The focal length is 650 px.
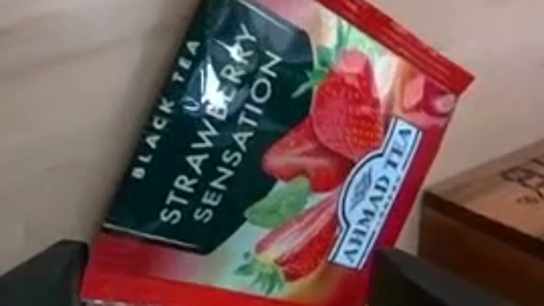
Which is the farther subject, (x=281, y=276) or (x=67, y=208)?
(x=281, y=276)

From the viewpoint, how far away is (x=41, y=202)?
0.08 m

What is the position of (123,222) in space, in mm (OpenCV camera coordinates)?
(-20, 9, 86)

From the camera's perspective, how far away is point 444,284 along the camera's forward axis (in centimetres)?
9.4

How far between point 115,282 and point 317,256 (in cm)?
3.6

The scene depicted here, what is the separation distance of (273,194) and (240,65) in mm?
22

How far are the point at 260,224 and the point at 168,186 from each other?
0.02 meters

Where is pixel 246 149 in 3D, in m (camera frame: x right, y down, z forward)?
(-0.004, 0.000, 0.093)

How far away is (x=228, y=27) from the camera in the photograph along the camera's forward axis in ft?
0.28

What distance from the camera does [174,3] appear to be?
0.08 metres

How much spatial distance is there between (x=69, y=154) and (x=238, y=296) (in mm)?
39

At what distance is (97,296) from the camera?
88 mm

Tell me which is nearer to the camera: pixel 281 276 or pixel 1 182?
pixel 1 182

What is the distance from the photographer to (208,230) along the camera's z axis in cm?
9.4

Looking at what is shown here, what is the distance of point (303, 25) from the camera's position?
92 millimetres

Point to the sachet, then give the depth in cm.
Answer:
[279,129], 9.6 cm

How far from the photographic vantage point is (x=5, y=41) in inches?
2.64
